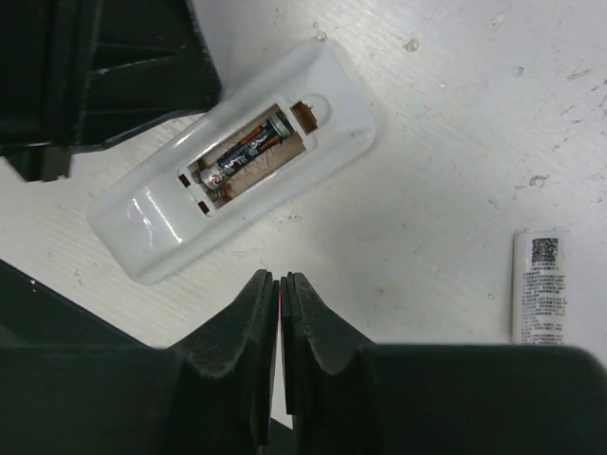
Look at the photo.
Which one is closer up, the spot at [425, 309] or the counter at [456, 114]? Reply in plain English.
Measured from the camera, the closer of the spot at [425, 309] and the counter at [456, 114] is the counter at [456, 114].
Can you tell me which is farther away, the remote control at [162, 218] or the spot at [41, 87]? Reply in plain English.
Of the two, the remote control at [162, 218] and the spot at [41, 87], the farther is the remote control at [162, 218].
hey which is further back, the spot at [386, 29] or the spot at [247, 274]
Reply in plain English.
From the camera's viewpoint, the farther of the spot at [386, 29] and the spot at [247, 274] is the spot at [247, 274].
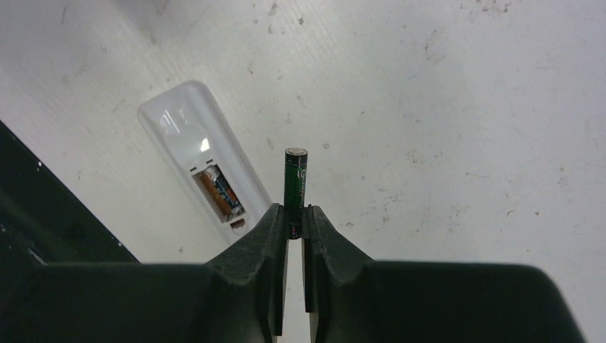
Which one is closer up, the remote at [200, 172] or the spot at [404, 177]? Reply in plain English.
Measured from the camera, the closer of the remote at [200, 172] and the spot at [404, 177] is the remote at [200, 172].
Can you tell me which is farther away, the spot at [252, 241] or the spot at [495, 240]? Reply in plain English.
Of the two, the spot at [252, 241] and the spot at [495, 240], the farther is the spot at [495, 240].
hey which is further back, the spot at [249, 240] or the spot at [444, 167]
Reply in plain English.
From the camera's viewpoint, the farther of the spot at [249, 240] and the spot at [444, 167] is the spot at [444, 167].
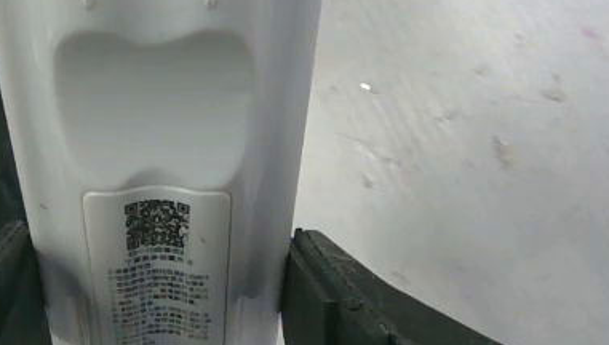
Which one is closer up, the spot at [120, 309] or the remote control at [151, 63]? Reply in plain English.
Measured from the camera, the closer of the spot at [120, 309] and the remote control at [151, 63] is the remote control at [151, 63].
Can you tell me which is farther away, the spot at [513, 109] or the spot at [270, 2]? Reply in plain English.
Of the two, the spot at [513, 109] and the spot at [270, 2], the farther is the spot at [513, 109].
hey which is further back, the spot at [334, 229] or the spot at [202, 99]
Reply in plain English.
From the camera's viewpoint, the farther of the spot at [334, 229] and the spot at [202, 99] is the spot at [334, 229].
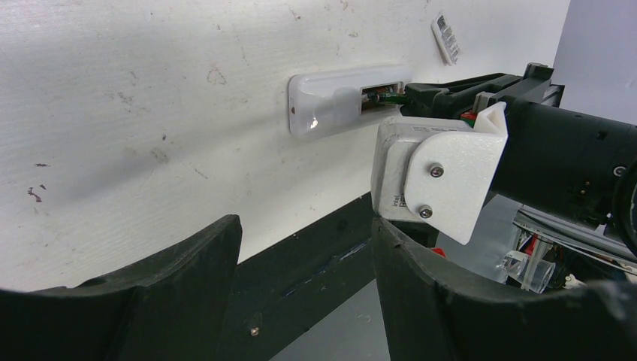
Which one is closer up, the spot at [521, 154] or the remote at [331, 105]? Reply in plain English.
Measured from the camera, the closer of the spot at [521, 154] and the remote at [331, 105] is the spot at [521, 154].
Can you tell me which is farther away, the spot at [555, 244] or the spot at [125, 293]? Reply in plain English.
Of the two, the spot at [555, 244] and the spot at [125, 293], the farther is the spot at [555, 244].
hey which is further back, the spot at [536, 274] or the spot at [62, 55]
Reply in plain English.
From the camera's viewpoint, the farther of the spot at [536, 274] and the spot at [62, 55] is the spot at [536, 274].
